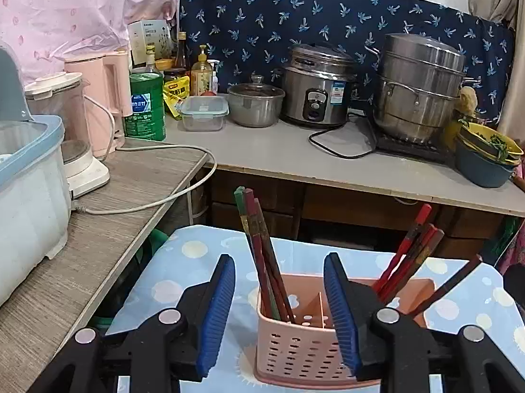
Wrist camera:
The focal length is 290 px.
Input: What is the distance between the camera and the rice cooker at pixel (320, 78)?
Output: 86.5 centimeters
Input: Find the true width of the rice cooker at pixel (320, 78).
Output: 22.6 centimeters
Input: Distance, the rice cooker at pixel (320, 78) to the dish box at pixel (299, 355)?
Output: 79.6 centimeters
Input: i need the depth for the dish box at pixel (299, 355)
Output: 25.6 centimeters
